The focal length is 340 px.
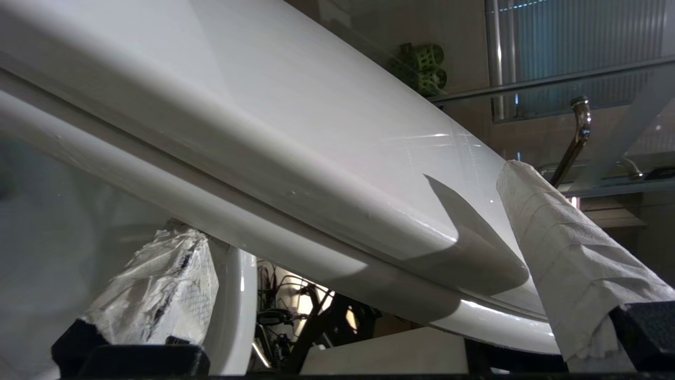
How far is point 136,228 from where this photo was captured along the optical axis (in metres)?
0.461

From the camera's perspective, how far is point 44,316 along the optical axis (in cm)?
36.4

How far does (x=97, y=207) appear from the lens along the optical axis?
43.8 centimetres

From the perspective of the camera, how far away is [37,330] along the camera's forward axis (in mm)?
347

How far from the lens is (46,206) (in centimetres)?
40.1

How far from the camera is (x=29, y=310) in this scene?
0.356 m

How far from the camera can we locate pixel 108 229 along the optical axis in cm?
44.3

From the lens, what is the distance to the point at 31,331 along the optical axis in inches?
13.46
